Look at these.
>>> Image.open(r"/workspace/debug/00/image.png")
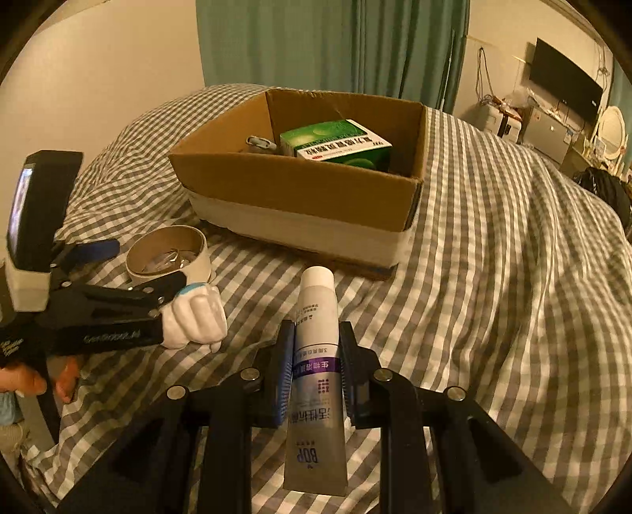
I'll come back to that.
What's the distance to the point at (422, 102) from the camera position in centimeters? Maybe 162.2 centimetres.
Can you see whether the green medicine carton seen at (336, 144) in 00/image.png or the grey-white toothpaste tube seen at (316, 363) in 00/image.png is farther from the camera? The green medicine carton is the farther one.
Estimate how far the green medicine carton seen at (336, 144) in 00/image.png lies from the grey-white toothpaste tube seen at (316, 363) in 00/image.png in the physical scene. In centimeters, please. Around 18.2 centimetres, point to point.
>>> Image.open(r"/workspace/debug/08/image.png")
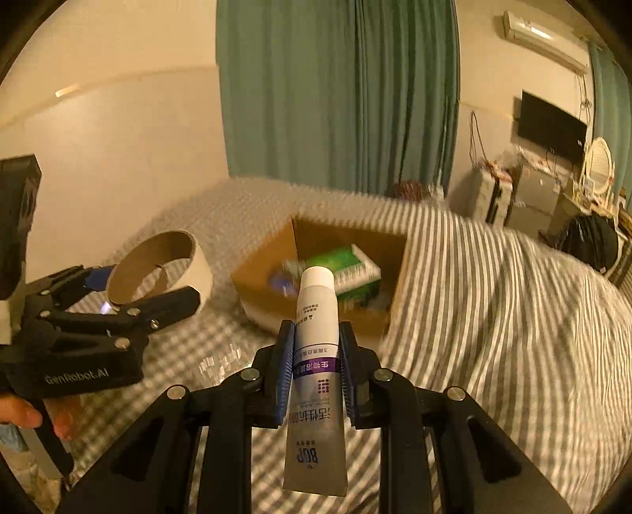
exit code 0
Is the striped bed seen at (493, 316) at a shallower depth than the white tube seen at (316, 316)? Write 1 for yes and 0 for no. 0
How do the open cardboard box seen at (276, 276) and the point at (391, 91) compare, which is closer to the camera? The open cardboard box seen at (276, 276) sits closer.
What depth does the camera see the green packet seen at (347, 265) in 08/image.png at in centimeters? 34.7 centimetres, roughly.
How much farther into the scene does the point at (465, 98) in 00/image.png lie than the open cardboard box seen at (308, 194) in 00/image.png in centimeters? The point at (465, 98) in 00/image.png is 116.6 centimetres farther back.
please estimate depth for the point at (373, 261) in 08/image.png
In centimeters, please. Close to 40.2 centimetres.
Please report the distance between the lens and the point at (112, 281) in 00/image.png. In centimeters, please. Somewhere near 17.9 centimetres.
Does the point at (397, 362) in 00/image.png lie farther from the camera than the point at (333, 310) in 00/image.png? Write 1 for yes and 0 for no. 1
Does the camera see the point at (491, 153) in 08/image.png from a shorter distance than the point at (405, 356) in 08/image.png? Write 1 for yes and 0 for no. 0
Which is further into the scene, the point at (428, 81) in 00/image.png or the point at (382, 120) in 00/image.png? Farther: the point at (428, 81) in 00/image.png
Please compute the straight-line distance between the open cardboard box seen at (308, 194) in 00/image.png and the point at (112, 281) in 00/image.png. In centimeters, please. Best guess: 20.8 centimetres.
